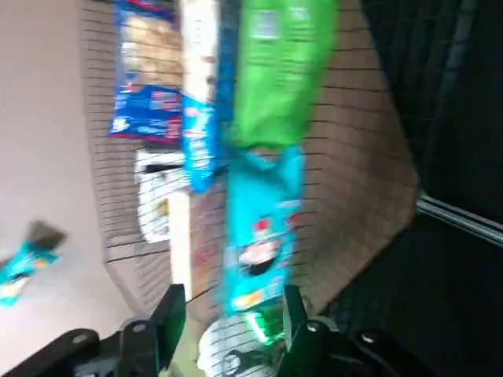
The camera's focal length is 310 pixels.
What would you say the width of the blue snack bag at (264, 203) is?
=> 0.047 m.
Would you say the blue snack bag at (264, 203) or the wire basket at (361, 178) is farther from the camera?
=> The wire basket.
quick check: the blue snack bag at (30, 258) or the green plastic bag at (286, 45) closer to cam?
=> The green plastic bag.
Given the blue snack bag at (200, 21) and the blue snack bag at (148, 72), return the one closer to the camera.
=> The blue snack bag at (200, 21).
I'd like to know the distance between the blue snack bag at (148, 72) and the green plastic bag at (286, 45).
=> 0.337 m.
